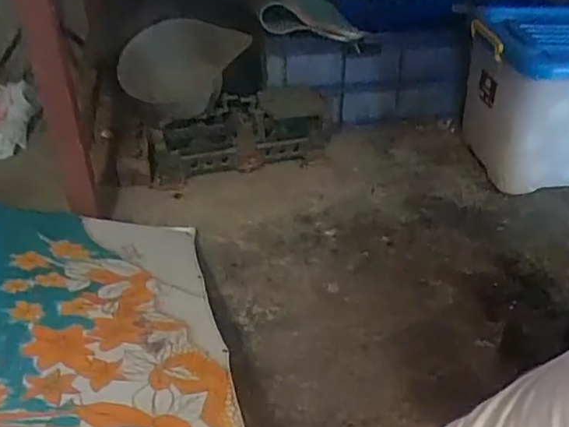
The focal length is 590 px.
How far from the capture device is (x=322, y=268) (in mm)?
1234

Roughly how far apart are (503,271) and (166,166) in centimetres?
82.5

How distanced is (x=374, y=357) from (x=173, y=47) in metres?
0.765

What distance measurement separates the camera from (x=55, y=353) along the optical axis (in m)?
0.828

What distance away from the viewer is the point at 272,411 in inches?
37.05

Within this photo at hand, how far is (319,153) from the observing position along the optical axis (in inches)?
62.17

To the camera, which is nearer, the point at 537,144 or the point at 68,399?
the point at 68,399

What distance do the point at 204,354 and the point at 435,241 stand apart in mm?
653

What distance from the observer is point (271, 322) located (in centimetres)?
111.9

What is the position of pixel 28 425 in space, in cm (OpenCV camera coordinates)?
(-28.9, 24.1, 69.9)

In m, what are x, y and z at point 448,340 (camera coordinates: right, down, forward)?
(0.306, 0.236, 1.072)

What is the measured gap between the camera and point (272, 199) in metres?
1.405

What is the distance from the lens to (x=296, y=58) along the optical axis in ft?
5.031

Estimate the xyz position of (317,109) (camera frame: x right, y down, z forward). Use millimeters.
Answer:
(91, -281, 1624)

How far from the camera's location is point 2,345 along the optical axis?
0.812 metres

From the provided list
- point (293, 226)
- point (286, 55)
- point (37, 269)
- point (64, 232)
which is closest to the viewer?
point (37, 269)

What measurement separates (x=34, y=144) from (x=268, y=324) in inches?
33.45

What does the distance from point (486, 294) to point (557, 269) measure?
0.195 m

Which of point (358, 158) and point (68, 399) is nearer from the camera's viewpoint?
point (68, 399)

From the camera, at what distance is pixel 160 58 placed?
51.94 inches

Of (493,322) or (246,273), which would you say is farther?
(246,273)

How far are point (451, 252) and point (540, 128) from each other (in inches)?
15.08

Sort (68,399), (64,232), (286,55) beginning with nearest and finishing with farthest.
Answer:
(68,399) → (64,232) → (286,55)
